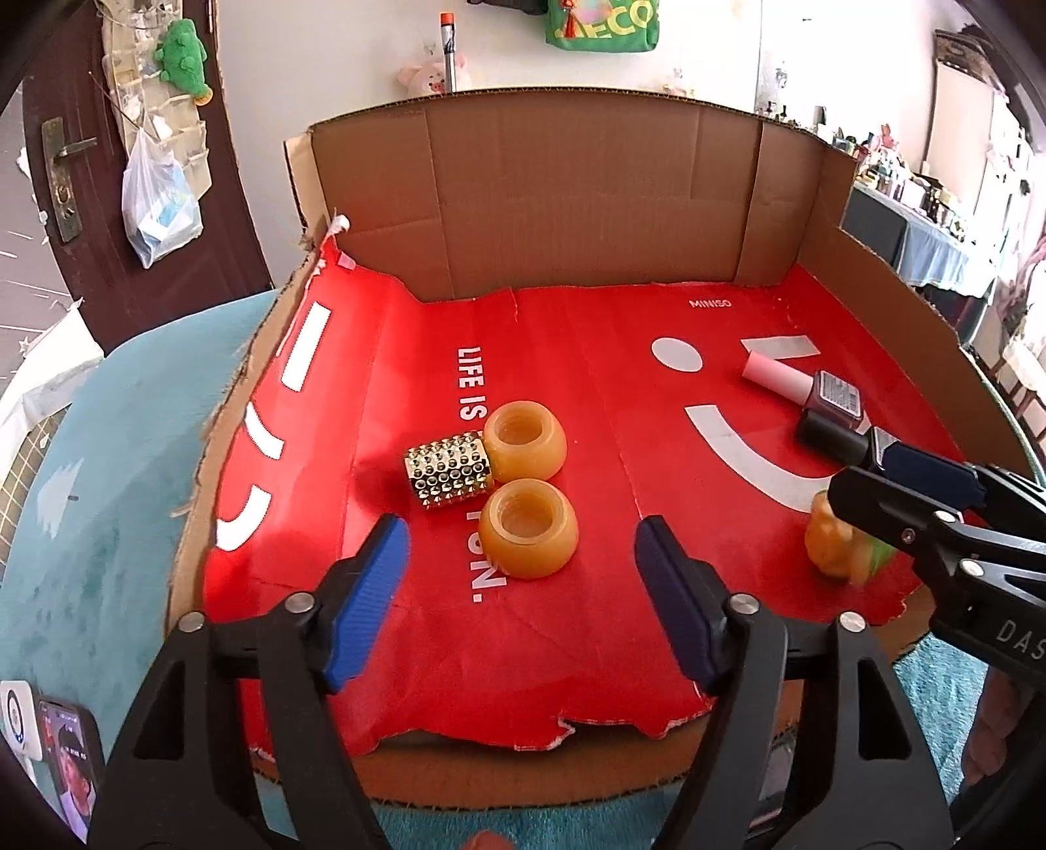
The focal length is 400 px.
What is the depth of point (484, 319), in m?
0.245
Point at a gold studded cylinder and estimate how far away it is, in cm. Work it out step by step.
Position in the image: (448, 470)
Edges: (410, 481), (488, 459)
Size in the image = √((488 − 410)² + (481 − 459)²) = 81 px
Actual size ≈ 3.0 cm
Depth = focal length × actual size / size in the image = 400 × 3.0 / 81 = 14.8 cm
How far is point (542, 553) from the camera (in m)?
0.131
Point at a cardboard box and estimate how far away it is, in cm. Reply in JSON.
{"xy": [474, 193], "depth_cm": 21.1}
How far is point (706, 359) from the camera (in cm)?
21.9
